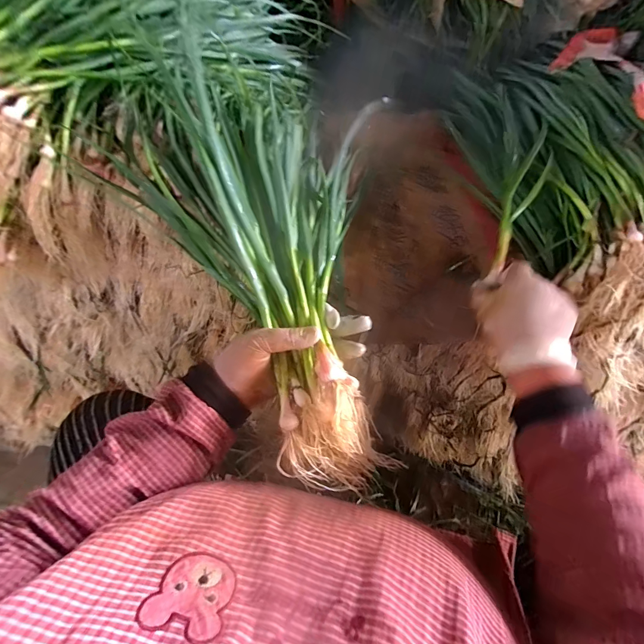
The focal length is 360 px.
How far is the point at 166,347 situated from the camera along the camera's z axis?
2.340 feet

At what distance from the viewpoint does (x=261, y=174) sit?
0.409 metres

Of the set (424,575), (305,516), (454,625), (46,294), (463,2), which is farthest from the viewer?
(463,2)

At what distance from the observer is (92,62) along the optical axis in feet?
1.517

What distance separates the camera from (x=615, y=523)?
0.867 feet

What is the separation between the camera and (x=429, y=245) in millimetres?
506

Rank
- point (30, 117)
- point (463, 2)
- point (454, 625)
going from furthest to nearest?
1. point (463, 2)
2. point (30, 117)
3. point (454, 625)

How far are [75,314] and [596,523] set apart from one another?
2.478ft

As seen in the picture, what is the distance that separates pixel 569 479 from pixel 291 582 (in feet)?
0.747

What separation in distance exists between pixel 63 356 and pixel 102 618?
2.091ft

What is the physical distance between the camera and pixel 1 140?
1.393 feet

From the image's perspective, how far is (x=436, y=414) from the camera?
639mm

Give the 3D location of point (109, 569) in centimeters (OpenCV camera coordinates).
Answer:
(-13.1, 15.3, 22.7)

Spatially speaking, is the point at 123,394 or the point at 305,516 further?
the point at 123,394

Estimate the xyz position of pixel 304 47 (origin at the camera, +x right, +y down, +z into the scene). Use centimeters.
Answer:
(-3.6, -57.2, 75.6)

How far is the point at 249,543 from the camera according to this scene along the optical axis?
260mm

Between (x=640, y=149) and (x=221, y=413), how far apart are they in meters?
0.625

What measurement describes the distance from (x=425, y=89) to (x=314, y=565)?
0.805 m

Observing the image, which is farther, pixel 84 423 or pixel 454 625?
pixel 84 423

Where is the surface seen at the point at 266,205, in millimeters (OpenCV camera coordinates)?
(-60, -126, 393)

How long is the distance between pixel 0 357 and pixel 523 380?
35.04 inches

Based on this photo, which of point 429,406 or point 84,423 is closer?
point 84,423

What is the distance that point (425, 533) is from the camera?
0.291 meters
